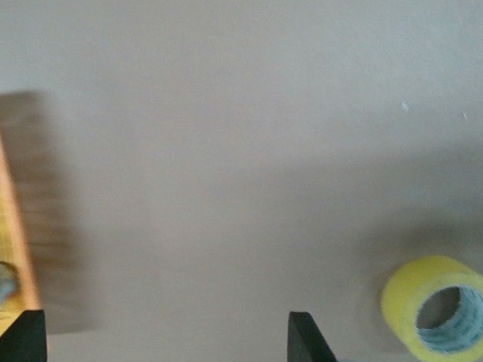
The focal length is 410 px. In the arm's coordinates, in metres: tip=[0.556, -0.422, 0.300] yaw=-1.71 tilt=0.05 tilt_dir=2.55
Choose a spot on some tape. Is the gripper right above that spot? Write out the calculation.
Tape: at (469, 334)
Where the gripper would land: (190, 197)
Error right in the picture ≈ 0.306 m
Error up in the picture ≈ -0.152 m
Picture right, in the arm's axes = (cos(yaw), sin(yaw)) = (cos(-1.71), sin(-1.71)) = (-0.139, -0.990)
Picture up, in the arm's axes = (-sin(yaw), cos(yaw)) = (0.990, -0.139)
Move = error right · picture right + error up · picture up = 0.306 · (-0.139, -0.990) + (-0.152) · (0.990, -0.139) = (-0.193, -0.282) m
New position = tip + move = (0.556, -0.422) + (-0.193, -0.282) = (0.363, -0.704) m
Distance to move = √((-0.193)² + (-0.282)²) = 0.342 m
Lined up (within 0.02 m)? 0.342 ≥ 0.02, so no
